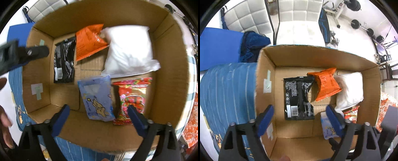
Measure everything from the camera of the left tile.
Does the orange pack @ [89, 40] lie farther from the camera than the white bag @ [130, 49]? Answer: Yes
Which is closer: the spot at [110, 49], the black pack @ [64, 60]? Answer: The spot at [110, 49] is nearer.
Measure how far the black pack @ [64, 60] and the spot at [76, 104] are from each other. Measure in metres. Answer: 0.117 metres or so.
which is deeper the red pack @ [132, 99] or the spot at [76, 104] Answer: That's the spot at [76, 104].
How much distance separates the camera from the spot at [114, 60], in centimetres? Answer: It's roughly 11.0 centimetres from the lens.
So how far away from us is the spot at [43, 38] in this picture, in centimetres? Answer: The spot at [43, 38] sits about 15.7 centimetres away.
